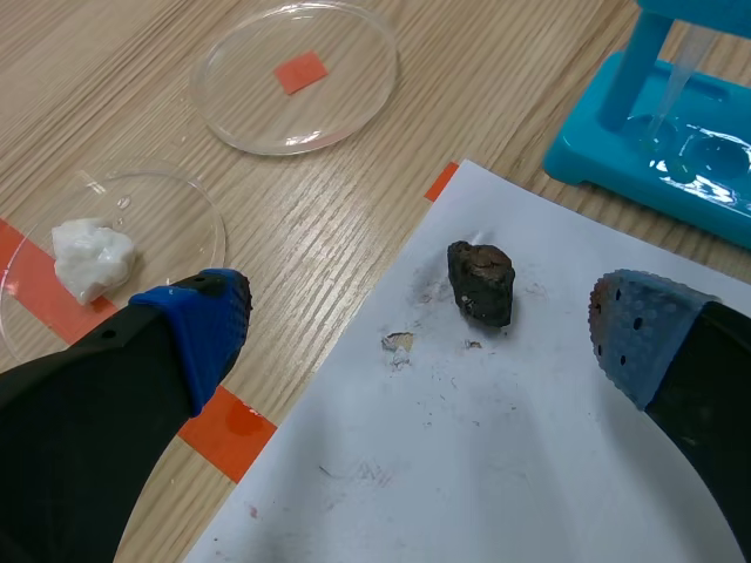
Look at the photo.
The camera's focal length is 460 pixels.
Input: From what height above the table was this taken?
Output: 5.6 inches.
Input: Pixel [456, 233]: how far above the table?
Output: 0.0 inches.
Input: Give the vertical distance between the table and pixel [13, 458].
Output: 3.5 inches.
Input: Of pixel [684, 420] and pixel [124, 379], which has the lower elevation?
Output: Pixel [684, 420].
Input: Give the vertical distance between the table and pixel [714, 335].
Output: 2.5 inches.
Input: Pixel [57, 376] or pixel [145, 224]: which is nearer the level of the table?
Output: Pixel [145, 224].
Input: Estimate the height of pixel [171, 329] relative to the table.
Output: 2.6 inches.
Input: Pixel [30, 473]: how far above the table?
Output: 3.3 inches.
